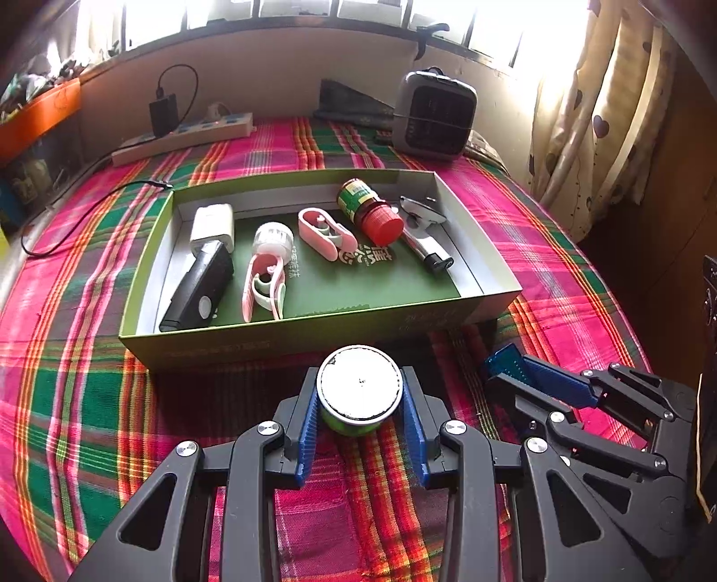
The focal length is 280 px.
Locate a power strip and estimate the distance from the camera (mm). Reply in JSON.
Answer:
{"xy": [184, 137], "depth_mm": 307}

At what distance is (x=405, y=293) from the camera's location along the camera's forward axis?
187mm

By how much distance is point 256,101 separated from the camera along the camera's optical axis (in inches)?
15.11

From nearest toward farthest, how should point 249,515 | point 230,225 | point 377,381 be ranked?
point 249,515, point 377,381, point 230,225

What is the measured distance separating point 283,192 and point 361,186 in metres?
0.068

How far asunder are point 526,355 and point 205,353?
182 millimetres

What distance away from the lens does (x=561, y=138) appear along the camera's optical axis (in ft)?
1.188

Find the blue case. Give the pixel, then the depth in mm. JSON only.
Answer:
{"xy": [507, 361], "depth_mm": 141}

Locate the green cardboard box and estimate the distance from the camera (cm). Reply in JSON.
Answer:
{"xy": [287, 336], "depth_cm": 13.1}

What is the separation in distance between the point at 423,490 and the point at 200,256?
181 millimetres

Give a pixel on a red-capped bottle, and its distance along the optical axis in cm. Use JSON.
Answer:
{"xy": [372, 213], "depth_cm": 19.4}

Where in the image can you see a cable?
(94,207)

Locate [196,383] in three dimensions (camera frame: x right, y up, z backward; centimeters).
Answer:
(-8.9, -4.4, -12.8)

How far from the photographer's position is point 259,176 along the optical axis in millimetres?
200

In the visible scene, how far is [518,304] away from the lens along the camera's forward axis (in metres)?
0.200

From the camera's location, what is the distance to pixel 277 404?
0.131 metres

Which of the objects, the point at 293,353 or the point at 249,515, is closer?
the point at 249,515

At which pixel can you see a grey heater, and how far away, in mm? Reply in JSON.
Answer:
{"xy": [435, 117], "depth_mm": 306}

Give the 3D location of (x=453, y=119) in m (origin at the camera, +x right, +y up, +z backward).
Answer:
(0.134, 0.260, -0.309)

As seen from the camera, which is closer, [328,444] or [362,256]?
[328,444]

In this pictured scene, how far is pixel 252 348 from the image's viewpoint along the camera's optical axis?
132 mm

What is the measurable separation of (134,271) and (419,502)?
250 millimetres

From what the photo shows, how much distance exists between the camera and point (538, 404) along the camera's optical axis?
108 millimetres
